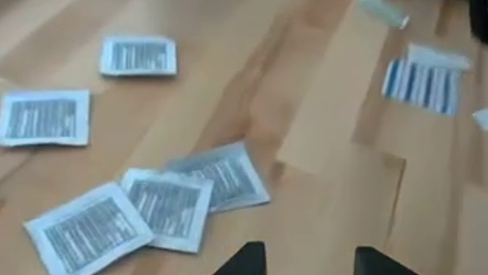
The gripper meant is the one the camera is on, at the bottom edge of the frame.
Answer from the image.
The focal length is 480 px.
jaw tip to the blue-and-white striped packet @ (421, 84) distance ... 33.4 centimeters
